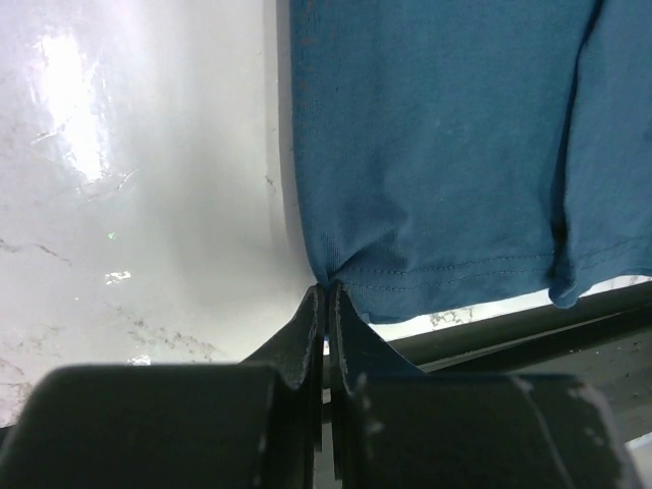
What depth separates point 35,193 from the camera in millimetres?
113

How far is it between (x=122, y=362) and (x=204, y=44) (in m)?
0.111

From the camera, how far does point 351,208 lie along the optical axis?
5.83 inches

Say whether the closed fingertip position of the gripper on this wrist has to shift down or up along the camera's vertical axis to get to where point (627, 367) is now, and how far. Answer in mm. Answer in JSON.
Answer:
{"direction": "down", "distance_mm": 65}

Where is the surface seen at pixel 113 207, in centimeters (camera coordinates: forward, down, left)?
(12.2, -1.2, 6.7)

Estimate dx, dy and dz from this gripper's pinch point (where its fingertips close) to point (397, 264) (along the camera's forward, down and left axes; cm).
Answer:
(1.2, -1.1, -2.8)

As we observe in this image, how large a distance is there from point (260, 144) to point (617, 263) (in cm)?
19.6

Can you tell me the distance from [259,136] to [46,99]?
0.189ft

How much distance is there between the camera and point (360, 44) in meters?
0.127

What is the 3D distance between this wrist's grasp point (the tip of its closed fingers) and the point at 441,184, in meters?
0.063

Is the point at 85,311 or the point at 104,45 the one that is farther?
the point at 85,311

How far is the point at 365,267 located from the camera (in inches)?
6.20

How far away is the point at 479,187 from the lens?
16.6cm

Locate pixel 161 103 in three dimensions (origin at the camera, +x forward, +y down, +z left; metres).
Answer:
(0.115, -0.041, 0.049)

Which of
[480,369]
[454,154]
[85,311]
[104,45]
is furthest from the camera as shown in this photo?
[480,369]

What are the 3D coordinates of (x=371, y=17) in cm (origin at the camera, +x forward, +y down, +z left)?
(12.5, -7.2, -1.2)

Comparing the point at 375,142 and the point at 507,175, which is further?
the point at 507,175

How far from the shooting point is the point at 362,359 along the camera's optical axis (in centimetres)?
8.2

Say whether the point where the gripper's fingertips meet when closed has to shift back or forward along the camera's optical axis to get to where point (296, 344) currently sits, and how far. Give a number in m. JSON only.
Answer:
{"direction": "back", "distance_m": 0.059}

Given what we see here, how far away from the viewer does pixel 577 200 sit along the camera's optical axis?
7.19 inches

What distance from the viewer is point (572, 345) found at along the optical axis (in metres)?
0.242

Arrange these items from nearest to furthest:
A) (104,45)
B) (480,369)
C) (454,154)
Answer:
(104,45)
(454,154)
(480,369)

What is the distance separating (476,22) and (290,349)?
0.418 feet

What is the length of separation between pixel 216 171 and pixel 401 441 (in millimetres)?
114

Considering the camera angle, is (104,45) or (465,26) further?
(465,26)

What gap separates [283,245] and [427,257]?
2.41 inches

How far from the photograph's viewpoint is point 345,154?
14.0cm
